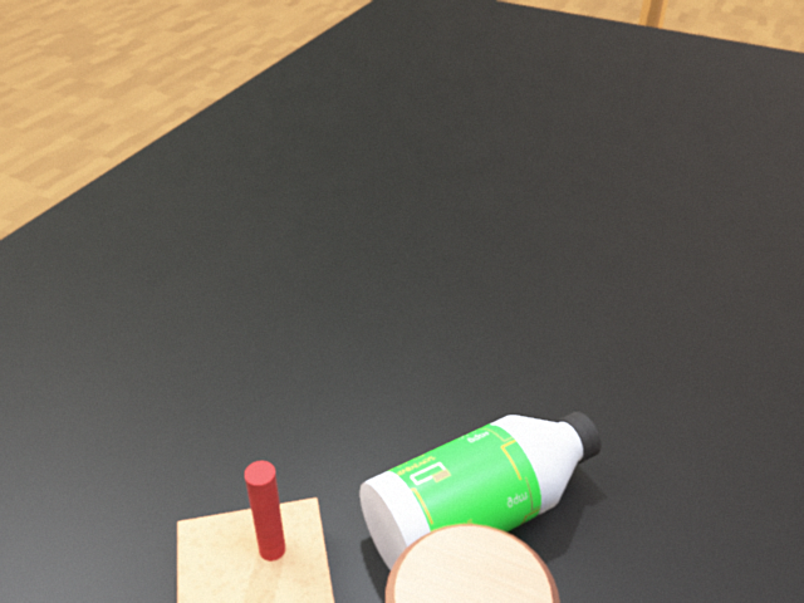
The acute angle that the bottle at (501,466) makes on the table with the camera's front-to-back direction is 59°.
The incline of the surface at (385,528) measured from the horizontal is 90°.
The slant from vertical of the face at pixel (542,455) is 59°.
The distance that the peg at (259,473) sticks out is 0.066 m.
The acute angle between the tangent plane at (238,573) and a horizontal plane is 0°.
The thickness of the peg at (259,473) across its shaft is 0.015 m.
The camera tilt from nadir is 51°.
